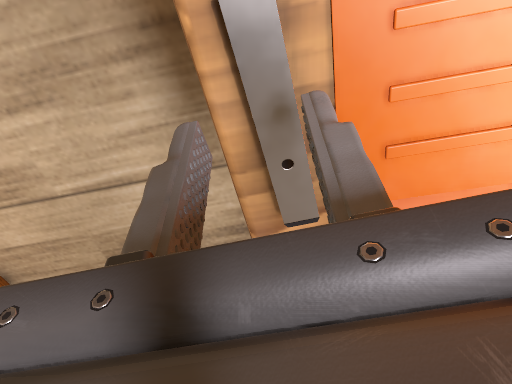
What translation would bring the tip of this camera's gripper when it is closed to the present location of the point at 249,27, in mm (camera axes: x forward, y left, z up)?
(13, 2, 49)

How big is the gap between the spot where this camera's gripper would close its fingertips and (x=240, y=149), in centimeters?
7.7

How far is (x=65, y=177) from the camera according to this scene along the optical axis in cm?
115.4

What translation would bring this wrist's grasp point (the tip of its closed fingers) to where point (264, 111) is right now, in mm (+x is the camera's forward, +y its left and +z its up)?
(40, -6, 16)

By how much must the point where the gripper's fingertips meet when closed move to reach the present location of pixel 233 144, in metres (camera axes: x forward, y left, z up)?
(0.074, 0.013, 0.003)

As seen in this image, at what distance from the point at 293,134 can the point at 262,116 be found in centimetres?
2.1

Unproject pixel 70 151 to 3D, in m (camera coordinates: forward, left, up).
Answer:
(1.090, 0.577, 0.126)

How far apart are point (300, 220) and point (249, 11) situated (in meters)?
0.136

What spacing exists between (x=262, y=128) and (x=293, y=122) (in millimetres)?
18

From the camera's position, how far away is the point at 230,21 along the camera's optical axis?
0.161 metres

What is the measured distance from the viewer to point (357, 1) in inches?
6.71

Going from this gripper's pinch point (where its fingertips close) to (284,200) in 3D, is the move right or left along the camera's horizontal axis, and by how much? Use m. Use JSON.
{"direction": "right", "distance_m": 0.020}

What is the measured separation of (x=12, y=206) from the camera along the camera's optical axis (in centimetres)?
123.0

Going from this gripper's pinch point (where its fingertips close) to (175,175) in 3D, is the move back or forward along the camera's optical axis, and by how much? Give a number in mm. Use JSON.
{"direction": "back", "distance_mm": 32}

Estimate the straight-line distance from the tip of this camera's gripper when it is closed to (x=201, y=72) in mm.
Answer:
67

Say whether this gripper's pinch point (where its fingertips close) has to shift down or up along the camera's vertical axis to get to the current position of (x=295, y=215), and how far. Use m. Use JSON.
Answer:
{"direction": "down", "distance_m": 0.044}

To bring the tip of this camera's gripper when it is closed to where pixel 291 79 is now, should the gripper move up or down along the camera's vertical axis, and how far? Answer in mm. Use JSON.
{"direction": "up", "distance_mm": 30}

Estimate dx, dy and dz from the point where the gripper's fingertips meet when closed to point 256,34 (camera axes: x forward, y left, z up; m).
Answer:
(0.015, -0.001, 0.047)

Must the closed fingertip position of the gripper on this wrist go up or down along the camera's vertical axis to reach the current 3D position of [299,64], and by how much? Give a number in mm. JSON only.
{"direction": "up", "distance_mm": 42}

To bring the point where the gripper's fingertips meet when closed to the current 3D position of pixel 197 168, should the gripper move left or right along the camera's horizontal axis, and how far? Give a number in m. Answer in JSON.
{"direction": "left", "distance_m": 0.021}
